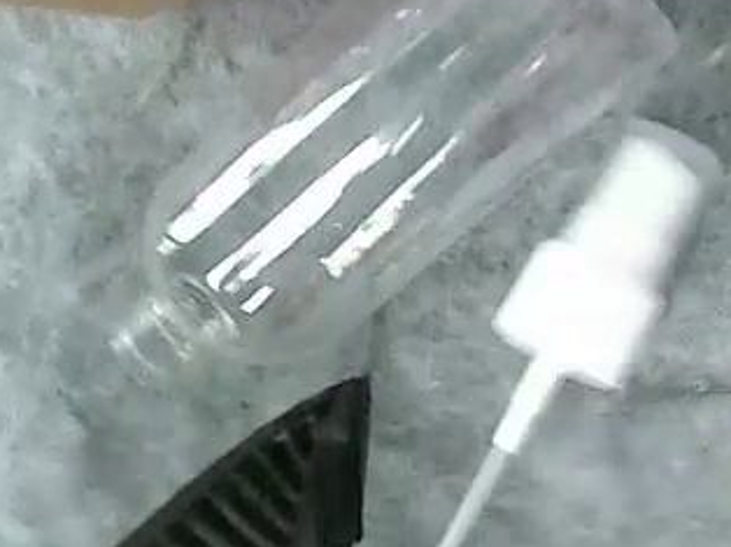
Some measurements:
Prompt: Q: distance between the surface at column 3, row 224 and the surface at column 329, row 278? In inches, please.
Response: About 3.7 in.

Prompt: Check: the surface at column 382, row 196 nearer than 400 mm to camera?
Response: Yep.

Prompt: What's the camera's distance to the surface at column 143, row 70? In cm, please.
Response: Maybe 23.3 cm.

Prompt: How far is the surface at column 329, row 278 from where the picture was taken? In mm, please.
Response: It's 210 mm away.

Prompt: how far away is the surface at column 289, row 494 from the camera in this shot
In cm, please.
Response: Maybe 11.4 cm.

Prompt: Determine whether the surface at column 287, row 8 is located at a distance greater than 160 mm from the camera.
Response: Yep.

